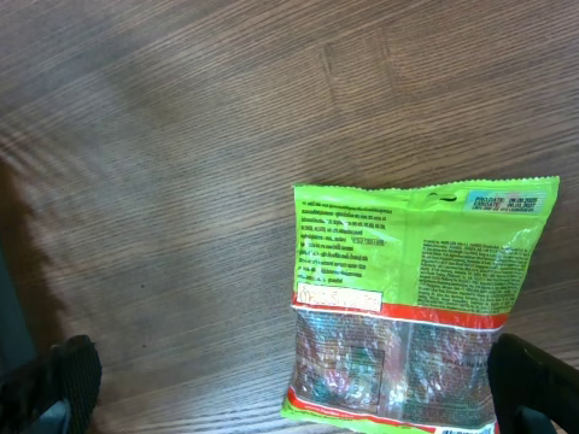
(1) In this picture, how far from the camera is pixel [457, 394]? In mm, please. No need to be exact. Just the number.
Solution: 226
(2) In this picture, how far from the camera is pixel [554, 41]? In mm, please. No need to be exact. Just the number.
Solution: 221
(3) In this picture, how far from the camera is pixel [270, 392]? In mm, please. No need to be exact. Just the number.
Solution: 274
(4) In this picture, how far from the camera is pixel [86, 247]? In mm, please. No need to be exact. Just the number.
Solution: 282
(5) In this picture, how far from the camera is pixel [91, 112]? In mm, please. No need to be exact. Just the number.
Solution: 269
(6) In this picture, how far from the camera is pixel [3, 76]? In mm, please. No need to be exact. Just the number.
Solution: 276
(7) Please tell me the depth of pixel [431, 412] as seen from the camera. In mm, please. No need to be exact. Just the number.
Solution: 232
